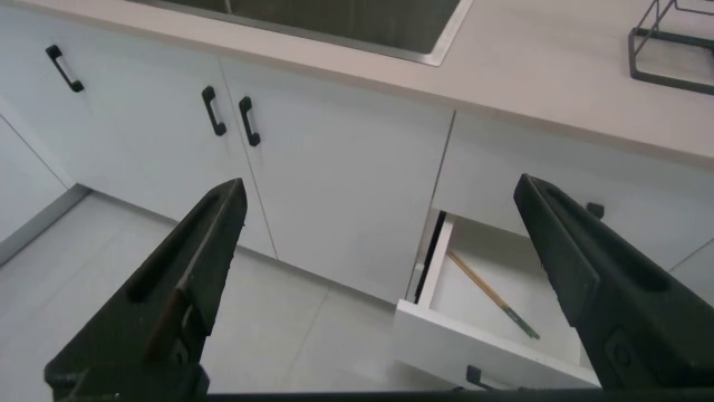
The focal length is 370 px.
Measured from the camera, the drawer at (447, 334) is 55.4 cm away.
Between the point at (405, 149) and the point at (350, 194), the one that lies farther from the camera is the point at (350, 194).
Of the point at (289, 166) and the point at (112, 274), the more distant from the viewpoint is the point at (112, 274).
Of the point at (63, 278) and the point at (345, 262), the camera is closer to the point at (345, 262).
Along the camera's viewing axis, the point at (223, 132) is 72.4 cm out.
